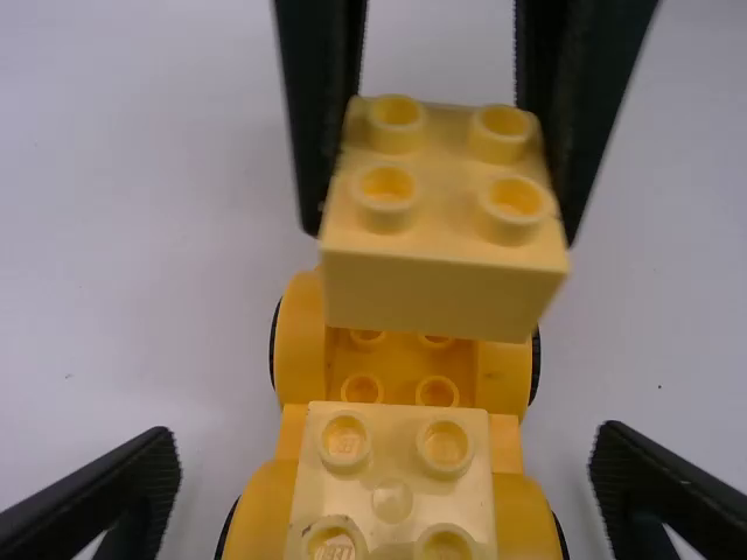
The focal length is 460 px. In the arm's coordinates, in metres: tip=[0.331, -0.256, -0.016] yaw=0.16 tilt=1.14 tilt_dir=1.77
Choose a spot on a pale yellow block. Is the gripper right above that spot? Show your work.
Pale yellow block: at (393, 468)
Going straight down, the gripper lands at: (385, 449)
Offset right in the picture ≈ 0.003 m
Offset up in the picture ≈ -0.010 m
Picture right, in the arm's axes = (cos(yaw), sin(yaw)) = (cos(0.16), sin(0.16)) = (0.987, 0.159)
Picture up, in the arm's axes = (-sin(yaw), cos(yaw)) = (-0.159, 0.987)
Move = offset right · picture right + offset up · picture up = 0.003 · (0.987, 0.159) + (-0.010) · (-0.159, 0.987) = (0.005, -0.009) m
New position = tip + move = (0.331, -0.256) + (0.005, -0.009) = (0.336, -0.265) m
Distance to move = √(0.005² + (-0.009)²) = 0.010 m
Lined up (within 0.02 m)? 0.010 < 0.02, so yes
